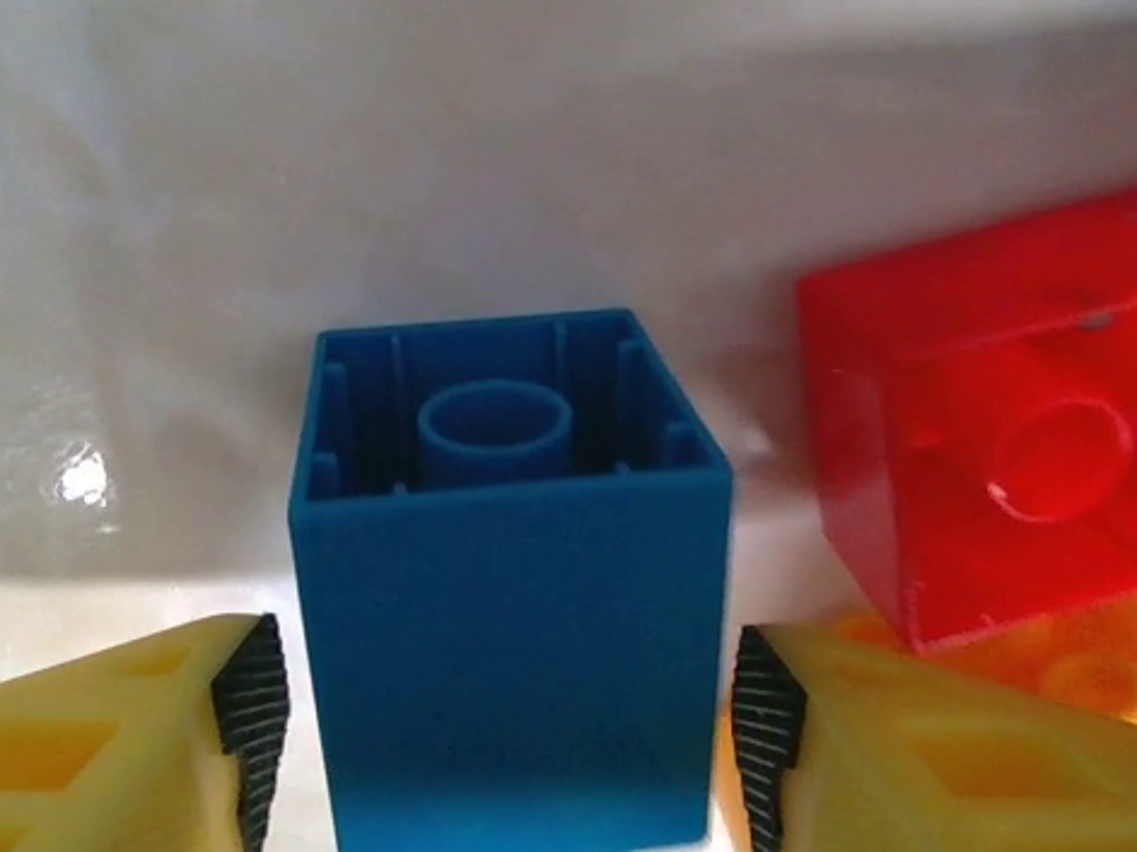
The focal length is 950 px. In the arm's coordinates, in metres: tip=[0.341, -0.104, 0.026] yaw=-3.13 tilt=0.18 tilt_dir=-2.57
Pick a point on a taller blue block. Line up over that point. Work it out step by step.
Taller blue block: at (510, 503)
Where the gripper would land: (511, 665)
Offset right in the image: about -0.003 m
Offset up in the image: about 0.027 m
Image right, in the arm's axes = (cos(yaw), sin(yaw)) = (cos(-3.13), sin(-3.13)) = (-1.000, -0.012)
Image up, in the arm's axes = (-sin(yaw), cos(yaw)) = (0.012, -1.000)
Move = offset right * image right + offset up * image up = -0.003 * (-1.000, -0.012) + 0.027 * (0.012, -1.000) = (0.003, -0.027) m
Goal = tip + move = (0.341, -0.104) + (0.003, -0.027) = (0.344, -0.131) m
Distance to move = sqrt(0.003^2 + (-0.027)^2) = 0.027 m
Already lined up (within 0.02 m)? 0.027 >= 0.02, so no
